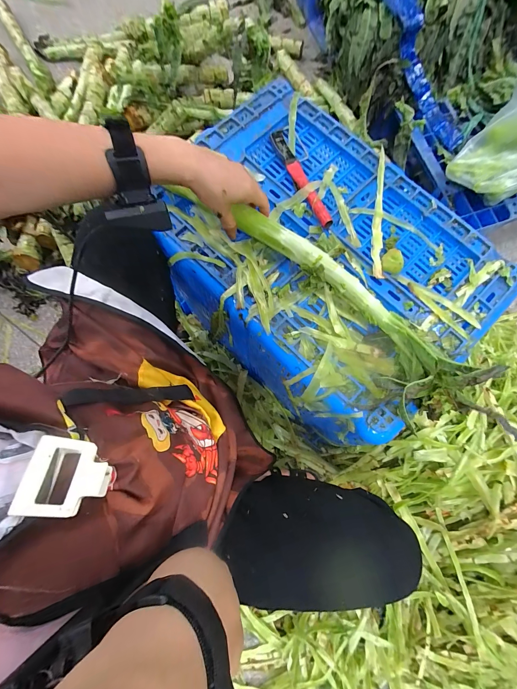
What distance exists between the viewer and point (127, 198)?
13.82 inches

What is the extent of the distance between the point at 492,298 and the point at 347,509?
0.398 metres

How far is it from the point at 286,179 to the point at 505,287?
40.7 cm

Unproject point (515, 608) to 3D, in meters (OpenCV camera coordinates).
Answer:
(0.451, 0.463, 0.394)

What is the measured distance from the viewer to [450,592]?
44.1cm

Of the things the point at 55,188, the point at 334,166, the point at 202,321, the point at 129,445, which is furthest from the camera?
the point at 202,321

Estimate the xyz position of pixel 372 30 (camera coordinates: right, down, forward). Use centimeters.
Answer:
(31.1, -81.4, 82.1)

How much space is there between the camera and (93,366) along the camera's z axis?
43.2 centimetres

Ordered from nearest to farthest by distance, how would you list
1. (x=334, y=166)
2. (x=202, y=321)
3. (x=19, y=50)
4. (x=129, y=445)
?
(x=129, y=445) → (x=334, y=166) → (x=202, y=321) → (x=19, y=50)

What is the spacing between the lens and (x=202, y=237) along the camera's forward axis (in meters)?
0.478

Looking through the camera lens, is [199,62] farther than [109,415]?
Yes

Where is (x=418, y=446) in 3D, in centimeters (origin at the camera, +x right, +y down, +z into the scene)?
(29.7, 19.2, 46.7)

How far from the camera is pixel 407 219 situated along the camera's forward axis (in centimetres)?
48.3

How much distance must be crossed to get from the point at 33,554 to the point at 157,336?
0.341 metres

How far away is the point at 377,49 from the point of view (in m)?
0.801

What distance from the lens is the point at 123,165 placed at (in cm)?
32.4

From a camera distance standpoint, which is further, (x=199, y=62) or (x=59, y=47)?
(x=59, y=47)

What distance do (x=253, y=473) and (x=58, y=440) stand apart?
1.161 feet

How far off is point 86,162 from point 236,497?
44.7 centimetres

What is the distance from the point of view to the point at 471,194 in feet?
2.398

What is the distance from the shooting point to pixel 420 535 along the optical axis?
1.647 ft

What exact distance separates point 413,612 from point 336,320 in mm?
619
